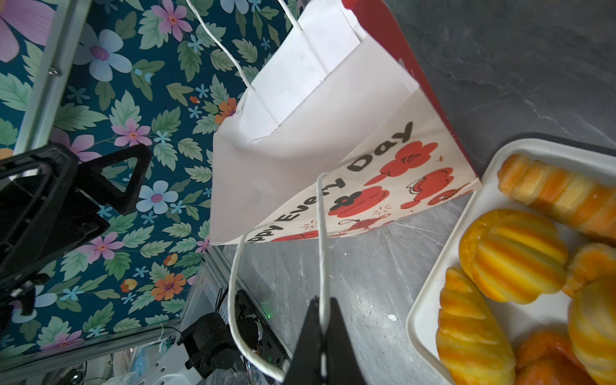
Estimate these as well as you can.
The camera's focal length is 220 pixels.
Question: How far apart are the glossy fake bread located at <517, 257> and the grey table located at <366, 283> in real space, point to point (millimetres)?
Answer: Roughly 222 mm.

Question: Which is nearest the camera out of the white tray located at <430, 300> and the grey table located at <366, 283>?
Answer: The white tray.

Question: What distance separates point <430, 21> from the white tray located at <430, 300> (millimetres)?
Answer: Roughly 442 mm.

Question: how far is point <159, 41> from point <222, 111> in real life
Answer in millimetres.
Answer: Roughly 180 mm.

Question: Say the depth of the glossy fake bread located at <517, 257>. Answer in millimetres.
Answer: Roughly 204 mm.

Question: What depth would a depth sensor at the camera report for point <430, 21> (millimetres)?
Answer: Roughly 390 mm.

Question: farther from camera: point <222, 111> than point <480, 278>? Yes or no?
Answer: Yes.

Question: Identify the one closer to the camera: point <159, 41> or point <553, 361>.
Answer: Point <553, 361>.

